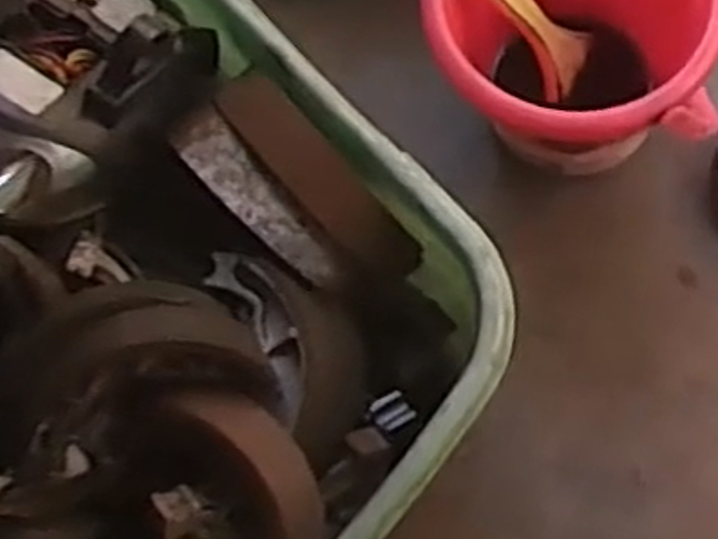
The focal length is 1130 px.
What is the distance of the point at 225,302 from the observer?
0.530 metres

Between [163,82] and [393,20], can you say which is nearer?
[163,82]

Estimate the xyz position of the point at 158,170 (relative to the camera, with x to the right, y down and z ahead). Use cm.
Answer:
(-9.4, -4.8, 57.8)

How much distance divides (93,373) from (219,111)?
0.130 m

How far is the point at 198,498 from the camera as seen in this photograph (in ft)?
1.551

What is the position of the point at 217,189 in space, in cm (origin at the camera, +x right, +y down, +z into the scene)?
(-5.9, -3.6, 51.7)

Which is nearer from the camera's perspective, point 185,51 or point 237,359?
point 237,359

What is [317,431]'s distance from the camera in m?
0.514

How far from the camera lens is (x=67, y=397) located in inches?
18.93

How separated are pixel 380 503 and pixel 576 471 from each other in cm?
19.4

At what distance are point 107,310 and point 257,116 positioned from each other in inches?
4.29

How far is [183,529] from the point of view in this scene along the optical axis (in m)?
0.468

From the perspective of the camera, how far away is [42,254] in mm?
530

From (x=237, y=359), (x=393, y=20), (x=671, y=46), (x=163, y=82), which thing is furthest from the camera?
(x=393, y=20)

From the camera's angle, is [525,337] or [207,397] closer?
[207,397]

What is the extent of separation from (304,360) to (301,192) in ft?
0.242

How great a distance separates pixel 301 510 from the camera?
18.66 inches

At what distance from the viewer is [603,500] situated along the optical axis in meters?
0.616

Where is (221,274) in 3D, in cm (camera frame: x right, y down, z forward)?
(-5.9, 0.2, 52.8)

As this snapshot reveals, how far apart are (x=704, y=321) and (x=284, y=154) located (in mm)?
264

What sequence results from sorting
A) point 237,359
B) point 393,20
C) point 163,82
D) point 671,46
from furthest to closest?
point 393,20, point 671,46, point 163,82, point 237,359

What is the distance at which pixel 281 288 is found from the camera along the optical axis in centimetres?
52.9

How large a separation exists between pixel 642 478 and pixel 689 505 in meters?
0.031
